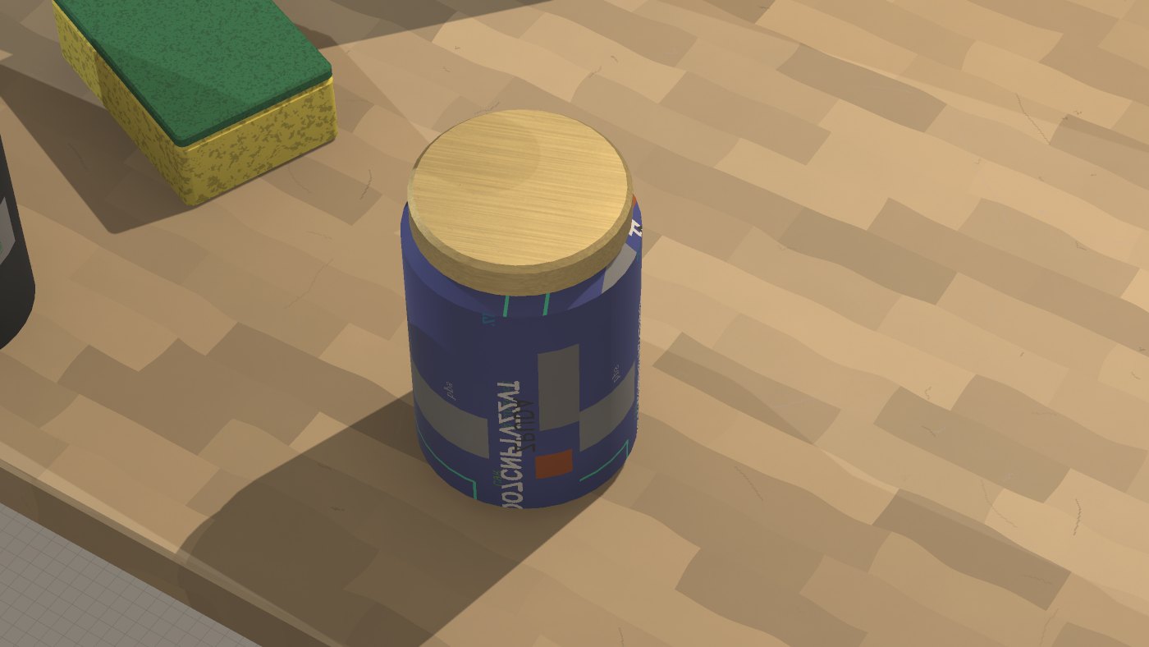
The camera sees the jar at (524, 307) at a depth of ninety centimetres.
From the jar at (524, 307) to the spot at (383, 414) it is thirteen centimetres.
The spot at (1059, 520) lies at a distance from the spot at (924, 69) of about twenty-four centimetres.
